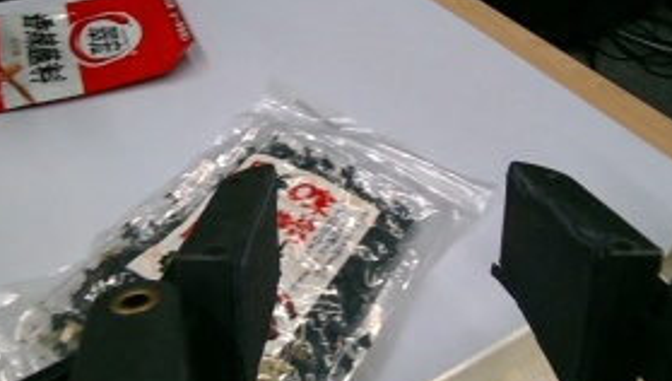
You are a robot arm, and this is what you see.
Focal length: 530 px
From the camera's viewpoint, the closer of point column 261, row 153 and point column 456, row 49 is point column 261, row 153.
The camera is separated from point column 384, row 22 by 0.53 m.
Measured from the camera, point column 381, row 223 is 0.33 m away.
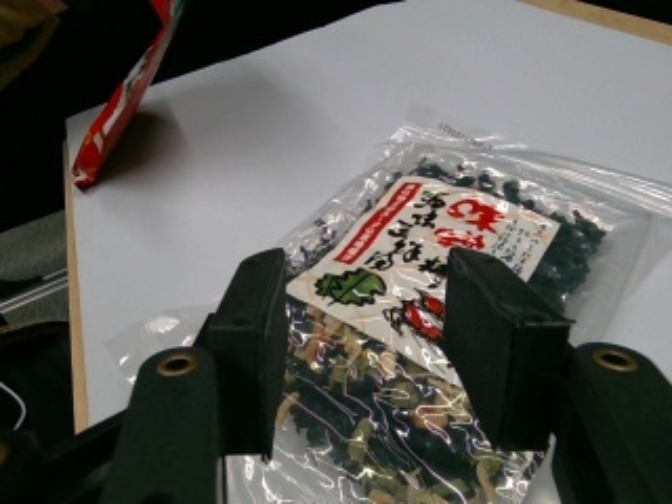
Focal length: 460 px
From the camera's viewpoint, the closer of point column 175, row 255 and point column 402, row 36 is point column 175, row 255.
The camera is separated from point column 108, row 215 by 0.36 m.
Measured from the camera, point column 523, row 22 is 0.47 m away.
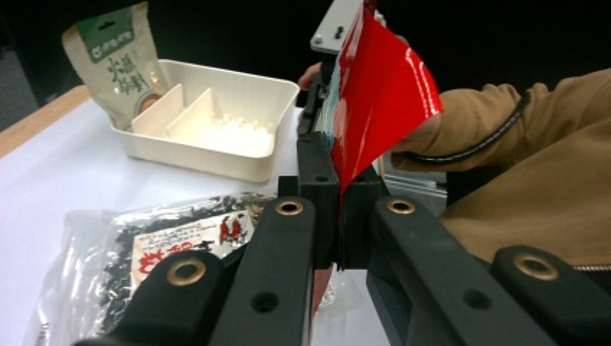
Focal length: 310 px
From the camera's viewpoint, the closer of point column 250, row 121 and point column 428, row 253 is point column 428, row 253.
The camera is separated from point column 574, row 62 by 0.76 m.
Measured from the camera, point column 539, row 167 is 0.36 m away.
